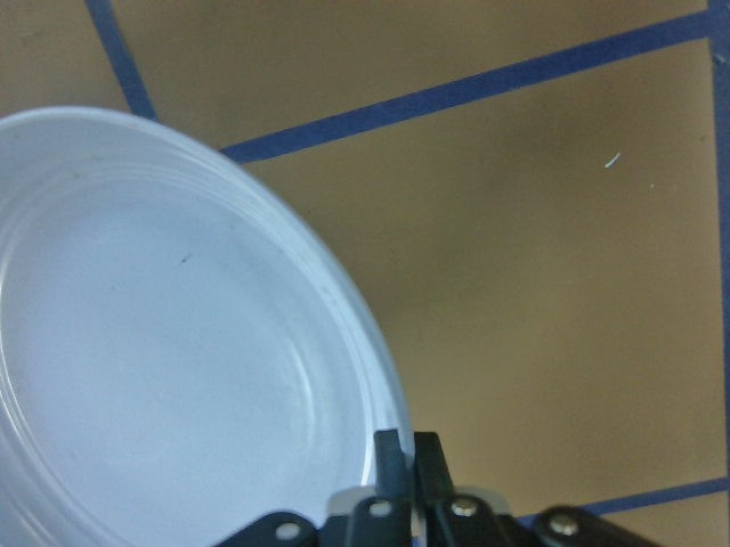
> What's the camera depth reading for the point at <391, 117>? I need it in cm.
The point at <391, 117> sits 22.5 cm from the camera.
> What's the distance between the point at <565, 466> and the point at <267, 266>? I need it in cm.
In the real scene, the point at <565, 466> and the point at <267, 266> are separated by 19.4 cm, point to point.
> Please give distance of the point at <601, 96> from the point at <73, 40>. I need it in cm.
The real-world distance between the point at <601, 96> and the point at <73, 40> is approximately 22.0 cm.
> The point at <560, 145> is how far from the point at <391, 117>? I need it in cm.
Measured point to point, the point at <391, 117> and the point at <560, 145> are 7.3 cm apart.
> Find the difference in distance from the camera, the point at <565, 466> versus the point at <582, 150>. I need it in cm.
Seen from the camera, the point at <565, 466> lies further off than the point at <582, 150> by about 5.8 cm.
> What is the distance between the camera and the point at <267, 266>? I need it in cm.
Measured from the camera, the point at <267, 266> is 22.0 cm away.
